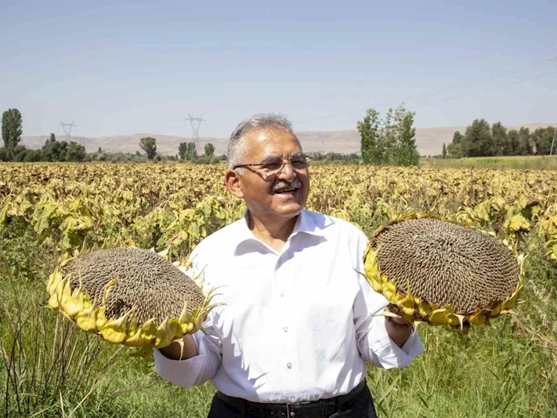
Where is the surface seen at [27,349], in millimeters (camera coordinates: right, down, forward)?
(-1953, 1093, 4934)

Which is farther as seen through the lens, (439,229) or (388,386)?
(388,386)

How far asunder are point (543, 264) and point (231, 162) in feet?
17.7

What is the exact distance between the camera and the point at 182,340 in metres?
2.07

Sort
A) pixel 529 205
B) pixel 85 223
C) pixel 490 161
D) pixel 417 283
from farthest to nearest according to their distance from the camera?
pixel 490 161 → pixel 529 205 → pixel 85 223 → pixel 417 283

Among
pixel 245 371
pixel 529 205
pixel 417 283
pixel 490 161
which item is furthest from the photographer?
pixel 490 161

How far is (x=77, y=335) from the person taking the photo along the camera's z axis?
4.05m

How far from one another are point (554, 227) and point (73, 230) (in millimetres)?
5429

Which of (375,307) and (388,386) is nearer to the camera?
(375,307)

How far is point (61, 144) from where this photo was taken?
7079 centimetres

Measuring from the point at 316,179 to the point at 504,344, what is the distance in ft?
47.3

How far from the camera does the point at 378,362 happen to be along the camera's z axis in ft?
8.28

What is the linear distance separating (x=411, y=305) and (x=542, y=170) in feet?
100

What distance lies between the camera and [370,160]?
58.3 meters

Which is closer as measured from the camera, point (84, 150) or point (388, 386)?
point (388, 386)

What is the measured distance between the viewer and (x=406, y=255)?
200cm

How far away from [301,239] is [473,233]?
75cm

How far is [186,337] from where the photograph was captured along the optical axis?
226 cm

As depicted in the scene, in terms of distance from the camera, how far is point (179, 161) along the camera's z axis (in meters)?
64.6

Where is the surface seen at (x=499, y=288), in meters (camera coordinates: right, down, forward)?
(0.68, 0.24, 1.94)

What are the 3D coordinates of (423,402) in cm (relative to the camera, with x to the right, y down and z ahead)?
(89, 119, 387)

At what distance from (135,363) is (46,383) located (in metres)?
1.31

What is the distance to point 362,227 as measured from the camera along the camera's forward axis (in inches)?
323
